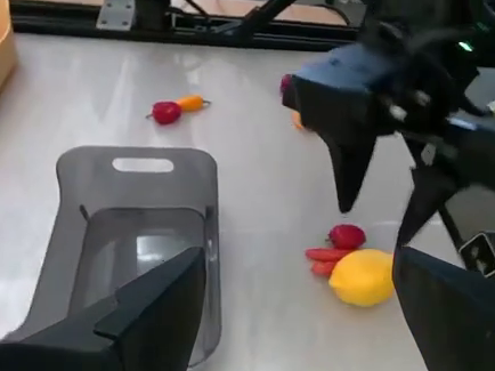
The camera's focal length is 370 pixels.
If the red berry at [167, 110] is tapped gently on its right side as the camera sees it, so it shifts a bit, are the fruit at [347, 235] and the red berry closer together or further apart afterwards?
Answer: further apart
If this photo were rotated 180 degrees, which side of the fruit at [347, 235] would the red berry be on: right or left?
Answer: right
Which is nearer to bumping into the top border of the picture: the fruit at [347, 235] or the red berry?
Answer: the red berry
